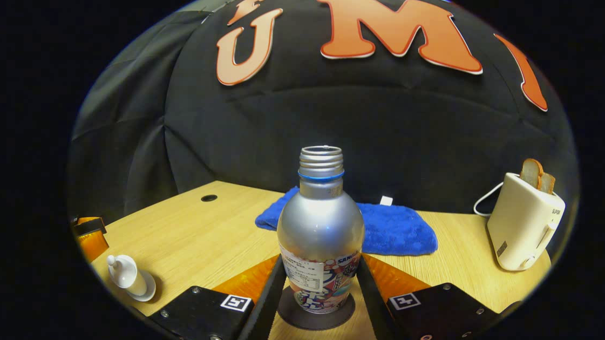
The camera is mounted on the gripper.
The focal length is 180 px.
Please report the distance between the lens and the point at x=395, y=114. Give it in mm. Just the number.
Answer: 278
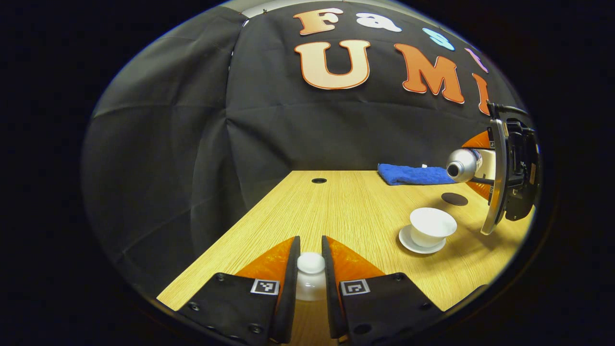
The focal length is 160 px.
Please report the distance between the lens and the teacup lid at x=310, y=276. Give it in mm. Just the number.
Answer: 86
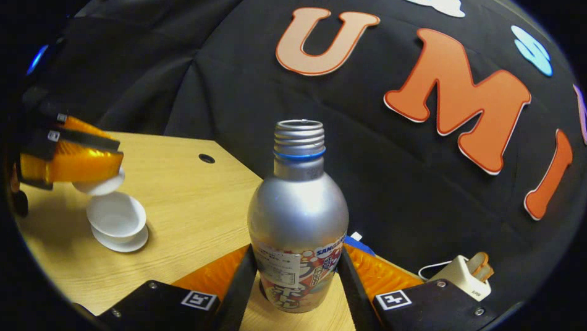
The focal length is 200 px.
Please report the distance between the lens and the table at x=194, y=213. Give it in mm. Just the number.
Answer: 333
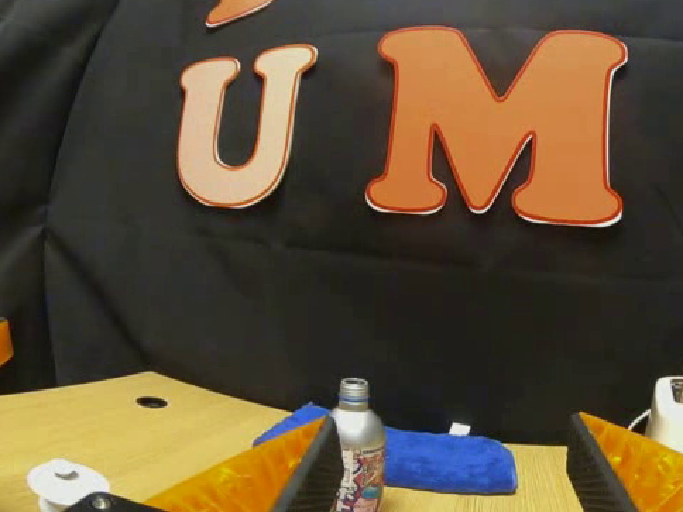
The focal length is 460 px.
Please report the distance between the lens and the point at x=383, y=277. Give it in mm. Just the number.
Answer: 637
